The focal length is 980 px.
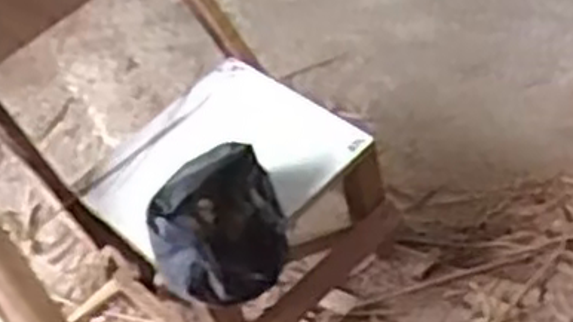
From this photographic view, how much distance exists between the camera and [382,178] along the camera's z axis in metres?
1.417

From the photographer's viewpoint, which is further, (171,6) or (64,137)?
(171,6)

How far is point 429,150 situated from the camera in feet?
4.779

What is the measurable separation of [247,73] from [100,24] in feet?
1.767

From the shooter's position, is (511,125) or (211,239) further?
(511,125)

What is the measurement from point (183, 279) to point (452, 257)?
0.429 m

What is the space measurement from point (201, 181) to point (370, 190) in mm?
372

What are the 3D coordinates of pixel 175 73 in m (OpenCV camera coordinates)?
(-0.184, -0.147, 1.664)

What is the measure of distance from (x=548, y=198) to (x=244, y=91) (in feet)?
1.487

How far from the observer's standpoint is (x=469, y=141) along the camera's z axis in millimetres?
1464

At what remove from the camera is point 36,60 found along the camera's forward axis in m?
1.702

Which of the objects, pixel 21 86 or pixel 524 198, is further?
pixel 21 86

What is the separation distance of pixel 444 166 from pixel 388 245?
0.165m

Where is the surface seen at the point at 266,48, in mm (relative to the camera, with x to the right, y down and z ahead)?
(-34, -196, 1708)

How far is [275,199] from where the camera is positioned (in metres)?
1.145

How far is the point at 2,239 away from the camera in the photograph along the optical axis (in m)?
1.117

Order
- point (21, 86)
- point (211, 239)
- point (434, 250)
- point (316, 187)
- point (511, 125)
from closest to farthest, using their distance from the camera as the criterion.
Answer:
1. point (211, 239)
2. point (316, 187)
3. point (434, 250)
4. point (511, 125)
5. point (21, 86)

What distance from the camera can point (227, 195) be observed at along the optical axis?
1.109 meters

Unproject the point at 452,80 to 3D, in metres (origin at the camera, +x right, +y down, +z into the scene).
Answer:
(0.276, -0.133, 1.622)

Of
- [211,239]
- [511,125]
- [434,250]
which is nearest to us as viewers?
[211,239]

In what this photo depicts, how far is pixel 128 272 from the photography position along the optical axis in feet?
4.436

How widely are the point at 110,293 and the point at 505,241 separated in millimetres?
542

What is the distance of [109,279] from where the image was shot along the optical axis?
4.508ft
